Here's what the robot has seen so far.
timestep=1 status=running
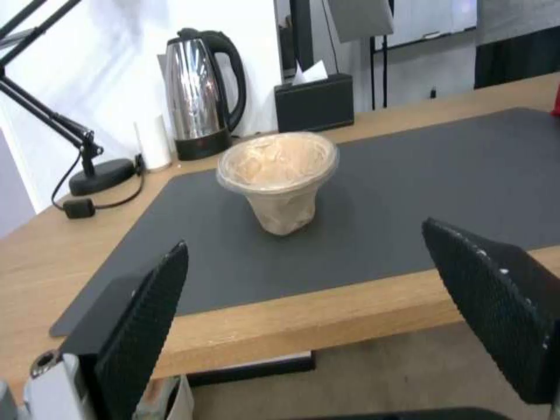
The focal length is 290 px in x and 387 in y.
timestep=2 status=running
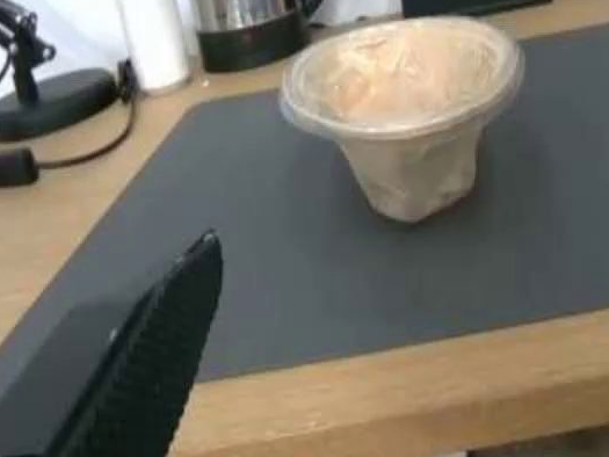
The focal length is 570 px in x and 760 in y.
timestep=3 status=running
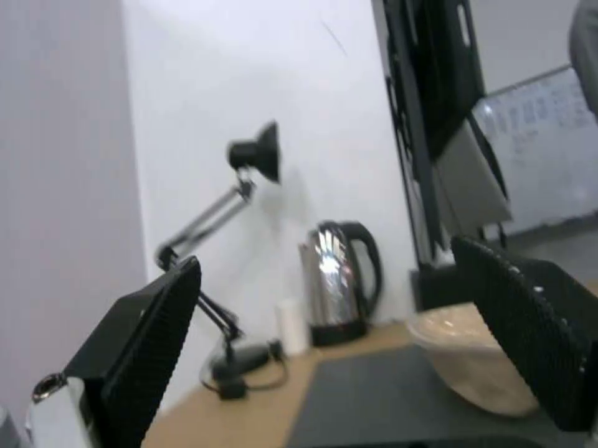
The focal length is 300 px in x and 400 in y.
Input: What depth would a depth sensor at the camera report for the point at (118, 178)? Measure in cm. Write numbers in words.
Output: ninety-eight centimetres
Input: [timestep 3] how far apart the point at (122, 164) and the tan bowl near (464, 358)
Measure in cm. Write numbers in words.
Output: one hundred seven centimetres
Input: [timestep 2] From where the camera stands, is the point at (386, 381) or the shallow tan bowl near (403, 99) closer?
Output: the point at (386, 381)
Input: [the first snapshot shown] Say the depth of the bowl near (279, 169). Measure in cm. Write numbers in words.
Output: forty-three centimetres
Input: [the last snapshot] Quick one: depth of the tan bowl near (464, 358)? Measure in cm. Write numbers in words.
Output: thirty centimetres
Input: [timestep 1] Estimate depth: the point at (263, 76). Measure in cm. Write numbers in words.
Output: eighty-one centimetres
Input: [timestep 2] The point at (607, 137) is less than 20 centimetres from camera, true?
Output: nope
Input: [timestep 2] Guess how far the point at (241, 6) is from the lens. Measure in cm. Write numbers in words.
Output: seventy-two centimetres
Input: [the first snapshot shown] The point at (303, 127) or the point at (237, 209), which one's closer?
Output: the point at (237, 209)
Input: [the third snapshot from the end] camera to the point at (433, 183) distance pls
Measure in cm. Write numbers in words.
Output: thirty-nine centimetres
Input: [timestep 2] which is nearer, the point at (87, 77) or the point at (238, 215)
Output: the point at (238, 215)
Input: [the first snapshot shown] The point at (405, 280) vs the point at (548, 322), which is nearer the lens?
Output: the point at (548, 322)
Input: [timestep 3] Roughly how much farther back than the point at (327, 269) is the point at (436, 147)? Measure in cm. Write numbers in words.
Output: thirty-three centimetres
